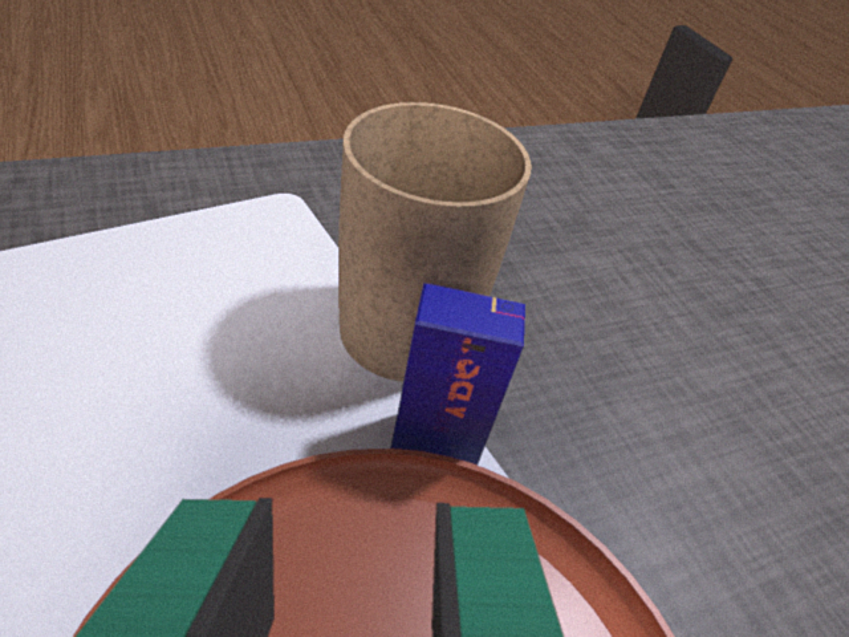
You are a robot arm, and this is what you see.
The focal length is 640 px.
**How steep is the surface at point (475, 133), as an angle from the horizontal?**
90 deg.

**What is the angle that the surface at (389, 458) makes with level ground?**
66 deg.

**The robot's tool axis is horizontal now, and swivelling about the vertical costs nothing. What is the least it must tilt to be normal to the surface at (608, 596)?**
59 deg.

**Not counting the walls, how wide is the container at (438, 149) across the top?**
5.4 centimeters.

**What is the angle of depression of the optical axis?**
45 deg.

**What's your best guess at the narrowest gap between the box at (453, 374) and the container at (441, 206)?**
1.1 centimeters.

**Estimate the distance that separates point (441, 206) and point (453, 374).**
4.7 centimeters.

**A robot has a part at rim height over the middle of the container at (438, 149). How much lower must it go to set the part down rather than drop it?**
7.6 centimeters.

